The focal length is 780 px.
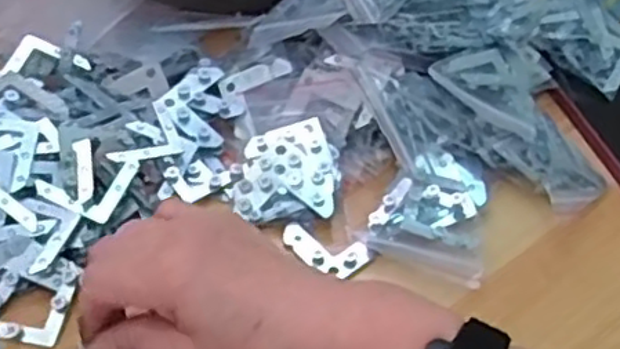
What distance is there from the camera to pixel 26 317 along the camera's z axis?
39.2 centimetres

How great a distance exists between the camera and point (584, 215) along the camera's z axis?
1.423ft

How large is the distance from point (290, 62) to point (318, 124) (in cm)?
5.5

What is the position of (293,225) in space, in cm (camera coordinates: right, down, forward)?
(-0.9, 2.8, 43.1)

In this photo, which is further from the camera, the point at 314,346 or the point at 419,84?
the point at 419,84

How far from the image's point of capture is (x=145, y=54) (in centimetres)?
51.5

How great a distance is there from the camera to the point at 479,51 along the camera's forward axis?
46.7cm

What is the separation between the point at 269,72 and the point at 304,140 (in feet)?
0.196

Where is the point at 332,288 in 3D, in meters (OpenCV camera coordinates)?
(0.009, 0.048, 0.328)

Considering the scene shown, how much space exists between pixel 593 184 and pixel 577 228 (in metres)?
0.030

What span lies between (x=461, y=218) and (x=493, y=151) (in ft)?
0.171

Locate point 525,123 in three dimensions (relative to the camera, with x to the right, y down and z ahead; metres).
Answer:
(0.125, -0.030, 0.449)

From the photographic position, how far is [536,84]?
50.2cm

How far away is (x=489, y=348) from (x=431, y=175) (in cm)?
13.5

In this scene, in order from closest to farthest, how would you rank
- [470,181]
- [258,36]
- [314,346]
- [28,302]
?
[314,346] → [28,302] → [470,181] → [258,36]

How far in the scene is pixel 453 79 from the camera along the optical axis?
0.451 meters

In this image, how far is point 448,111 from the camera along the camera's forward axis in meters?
0.440

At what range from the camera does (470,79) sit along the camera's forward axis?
17.93 inches

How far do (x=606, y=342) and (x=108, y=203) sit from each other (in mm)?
268

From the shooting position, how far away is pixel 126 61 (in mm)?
513

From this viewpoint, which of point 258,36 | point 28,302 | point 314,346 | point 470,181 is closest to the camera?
point 314,346

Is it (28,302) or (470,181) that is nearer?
(28,302)

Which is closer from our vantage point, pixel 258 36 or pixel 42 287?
pixel 42 287
